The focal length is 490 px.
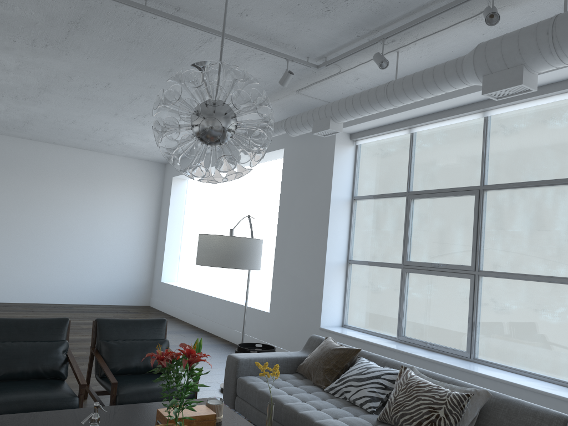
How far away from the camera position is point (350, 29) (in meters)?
3.95

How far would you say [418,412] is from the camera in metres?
2.80

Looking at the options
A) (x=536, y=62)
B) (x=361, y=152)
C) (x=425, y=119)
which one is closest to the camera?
(x=536, y=62)

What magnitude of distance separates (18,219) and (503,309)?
14.1 meters

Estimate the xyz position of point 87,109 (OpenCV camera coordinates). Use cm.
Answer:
(-284, -150, 711)

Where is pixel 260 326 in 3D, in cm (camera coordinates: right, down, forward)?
(-33, 159, 685)

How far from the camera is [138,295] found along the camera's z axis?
10880mm

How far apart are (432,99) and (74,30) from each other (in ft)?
11.0

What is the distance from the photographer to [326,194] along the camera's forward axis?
5919mm

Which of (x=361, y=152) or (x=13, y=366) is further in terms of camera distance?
(x=361, y=152)

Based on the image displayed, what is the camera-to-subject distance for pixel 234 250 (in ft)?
10.1

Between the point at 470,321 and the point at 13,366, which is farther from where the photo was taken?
the point at 470,321

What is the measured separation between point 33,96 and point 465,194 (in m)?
5.70

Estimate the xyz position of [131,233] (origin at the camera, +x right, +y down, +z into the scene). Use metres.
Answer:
(-3.35, 0.45, 10.84)

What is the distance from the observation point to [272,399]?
339cm

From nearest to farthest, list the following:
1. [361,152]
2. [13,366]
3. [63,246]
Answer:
[13,366] → [63,246] → [361,152]

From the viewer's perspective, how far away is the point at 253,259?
10.3 feet

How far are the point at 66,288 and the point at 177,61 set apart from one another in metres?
6.89

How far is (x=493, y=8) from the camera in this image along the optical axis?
3.03 metres

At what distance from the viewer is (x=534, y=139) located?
18.3 m

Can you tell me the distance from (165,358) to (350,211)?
4042mm

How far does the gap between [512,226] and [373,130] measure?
1380 cm

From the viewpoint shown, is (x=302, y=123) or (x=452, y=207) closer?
(x=302, y=123)
